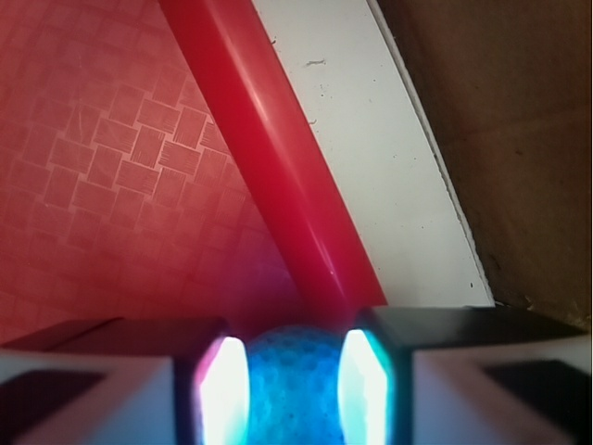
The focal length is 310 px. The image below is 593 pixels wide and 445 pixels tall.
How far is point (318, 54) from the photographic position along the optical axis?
0.10 metres

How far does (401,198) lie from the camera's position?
10.8 centimetres

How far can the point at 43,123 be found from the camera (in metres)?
0.08

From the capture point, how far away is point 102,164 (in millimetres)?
81

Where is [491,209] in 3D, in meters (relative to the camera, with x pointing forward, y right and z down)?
(0.112, 0.080, -0.006)

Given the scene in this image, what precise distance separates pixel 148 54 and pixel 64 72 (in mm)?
23

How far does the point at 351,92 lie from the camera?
0.329ft

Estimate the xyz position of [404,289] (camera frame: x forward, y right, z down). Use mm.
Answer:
(110, 45, 23)

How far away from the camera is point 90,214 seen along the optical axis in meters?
0.08

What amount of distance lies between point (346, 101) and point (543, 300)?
10.6cm

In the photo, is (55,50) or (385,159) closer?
(55,50)

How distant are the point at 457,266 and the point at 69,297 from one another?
13.1 cm

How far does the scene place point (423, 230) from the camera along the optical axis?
111 millimetres

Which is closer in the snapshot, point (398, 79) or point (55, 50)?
point (55, 50)

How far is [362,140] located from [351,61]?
2.6cm

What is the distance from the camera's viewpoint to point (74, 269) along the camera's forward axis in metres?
0.08

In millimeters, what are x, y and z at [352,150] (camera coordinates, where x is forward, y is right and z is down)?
(102, 24, -25)

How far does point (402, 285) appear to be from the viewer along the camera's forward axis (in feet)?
0.36

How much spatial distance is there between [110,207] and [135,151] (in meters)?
0.02

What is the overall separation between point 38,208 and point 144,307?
39 millimetres
